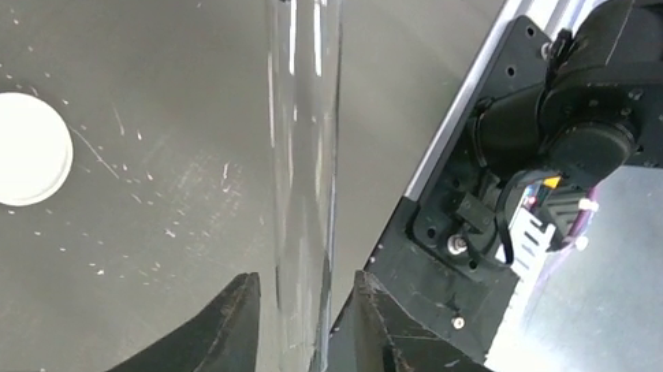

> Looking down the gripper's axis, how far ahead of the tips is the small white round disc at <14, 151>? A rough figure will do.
The remaining forward travel before the fingers are even with the small white round disc at <14, 151> is 10 cm.
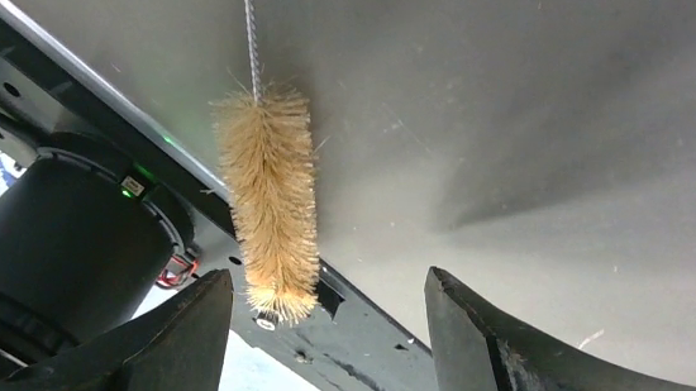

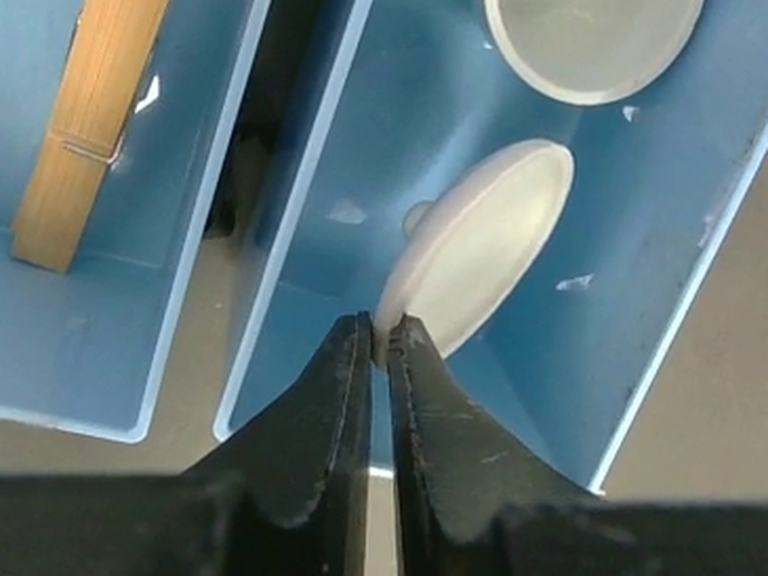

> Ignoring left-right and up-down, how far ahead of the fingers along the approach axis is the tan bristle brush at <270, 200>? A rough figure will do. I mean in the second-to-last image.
The forward distance from the fingertips along the tool axis to the tan bristle brush at <270, 200> is 1 cm.
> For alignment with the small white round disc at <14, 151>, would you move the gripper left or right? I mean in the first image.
The side of the gripper that the small white round disc at <14, 151> is on is the left.
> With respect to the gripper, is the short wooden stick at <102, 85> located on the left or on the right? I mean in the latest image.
The side of the gripper that the short wooden stick at <102, 85> is on is the left.
